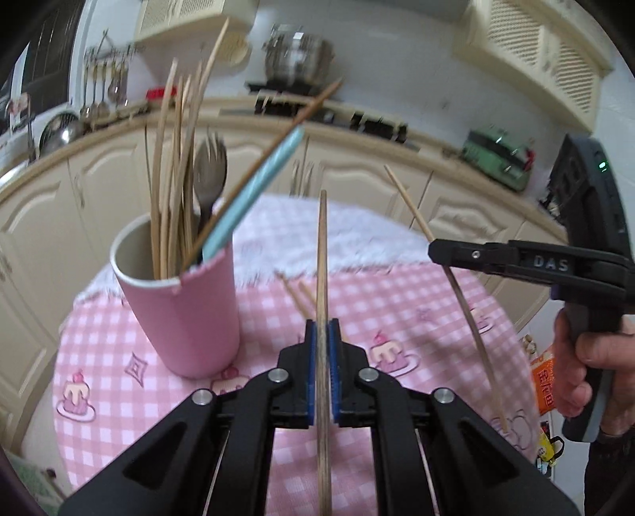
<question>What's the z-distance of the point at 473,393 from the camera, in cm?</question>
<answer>approx. 18.8 cm</answer>
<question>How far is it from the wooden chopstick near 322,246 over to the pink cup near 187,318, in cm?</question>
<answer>approx. 9.5 cm</answer>
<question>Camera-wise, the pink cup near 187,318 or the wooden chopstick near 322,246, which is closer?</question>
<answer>the pink cup</answer>
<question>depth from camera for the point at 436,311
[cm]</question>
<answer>approx. 27.2 cm</answer>
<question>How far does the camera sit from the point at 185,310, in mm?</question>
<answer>approx. 116 mm</answer>
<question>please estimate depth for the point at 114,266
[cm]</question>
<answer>approx. 10.1 cm</answer>
